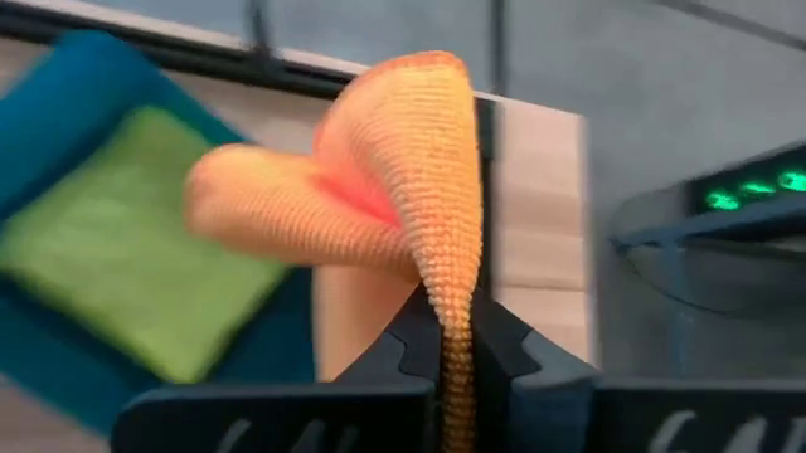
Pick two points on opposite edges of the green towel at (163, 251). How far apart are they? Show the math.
True size ≈ 16.3 cm
Endpoints: (68, 176), (248, 318)
Size in the image = √((248 - 68)² + (318 - 176)²) = 229 px
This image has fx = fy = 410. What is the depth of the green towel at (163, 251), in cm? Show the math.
Depth = focal length × true size / size in the image = 410 × 16.3 / 229 = 29.2 cm
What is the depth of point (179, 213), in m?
0.303
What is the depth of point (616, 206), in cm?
151.3
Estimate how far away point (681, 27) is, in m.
1.843
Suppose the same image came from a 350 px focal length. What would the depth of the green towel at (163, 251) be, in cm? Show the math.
Depth = focal length × true size / size in the image = 350 × 16.3 / 229 = 24.9 cm
